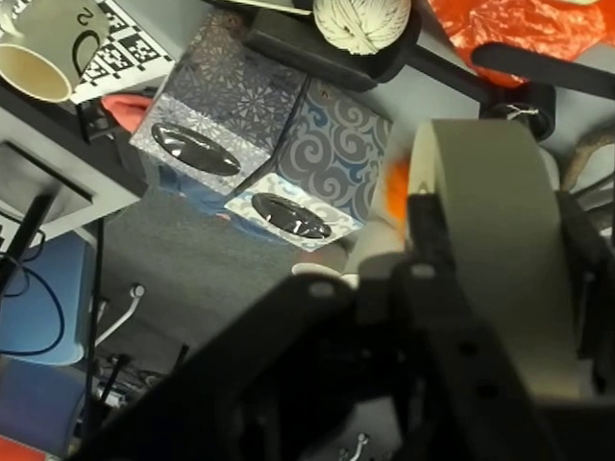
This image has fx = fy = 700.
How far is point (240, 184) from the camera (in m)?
0.720
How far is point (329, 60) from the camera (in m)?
0.643
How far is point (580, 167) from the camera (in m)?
0.732
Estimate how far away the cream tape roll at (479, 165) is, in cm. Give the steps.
Physical size ≈ 6.6 cm
Edges: (447, 120), (576, 360)
Size in the image = √((576 − 447)² + (360 − 120)²) = 272 px
Depth = focal length × physical size / size in the image = 700 × 6.6 / 272 = 17.0 cm
